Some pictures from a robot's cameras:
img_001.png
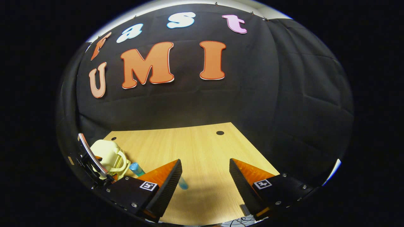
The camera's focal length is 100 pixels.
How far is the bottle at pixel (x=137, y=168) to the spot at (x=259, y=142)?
Roughly 93.1 cm.
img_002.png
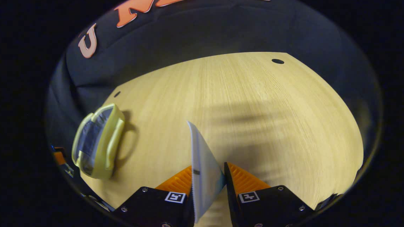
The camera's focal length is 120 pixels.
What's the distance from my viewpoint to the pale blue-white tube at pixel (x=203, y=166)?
Roughly 8.7 cm.
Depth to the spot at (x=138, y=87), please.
Roughly 48.3 cm.
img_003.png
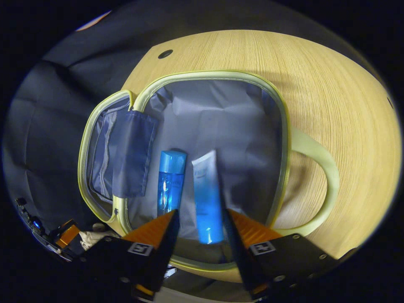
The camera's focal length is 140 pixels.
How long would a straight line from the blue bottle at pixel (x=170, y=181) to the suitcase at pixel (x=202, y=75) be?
Roughly 17.9 cm.
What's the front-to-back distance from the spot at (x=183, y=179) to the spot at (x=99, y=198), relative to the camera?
Roughly 4.9 cm.
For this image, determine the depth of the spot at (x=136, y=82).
Roughly 34.7 cm.
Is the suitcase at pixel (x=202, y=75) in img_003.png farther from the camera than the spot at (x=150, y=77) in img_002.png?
No.
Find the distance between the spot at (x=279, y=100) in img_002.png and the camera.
Roughly 22.7 cm.
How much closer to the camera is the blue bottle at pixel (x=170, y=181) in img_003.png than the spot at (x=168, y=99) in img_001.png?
43.5 cm.
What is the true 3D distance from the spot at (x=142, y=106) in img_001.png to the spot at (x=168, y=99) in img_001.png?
Roughly 20.1 cm.
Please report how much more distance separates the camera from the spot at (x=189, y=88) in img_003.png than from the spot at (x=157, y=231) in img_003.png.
Roughly 10.5 cm.
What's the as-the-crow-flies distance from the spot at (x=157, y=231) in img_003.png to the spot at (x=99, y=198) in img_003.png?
Roughly 28.1 cm.
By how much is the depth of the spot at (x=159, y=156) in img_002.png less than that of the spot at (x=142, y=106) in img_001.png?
40.1 cm.
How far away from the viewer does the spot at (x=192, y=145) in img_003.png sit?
Roughly 21.3 cm.
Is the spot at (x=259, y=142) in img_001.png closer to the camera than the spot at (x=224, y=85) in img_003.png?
No.
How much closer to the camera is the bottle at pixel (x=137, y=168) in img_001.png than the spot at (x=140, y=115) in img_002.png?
9.2 cm.
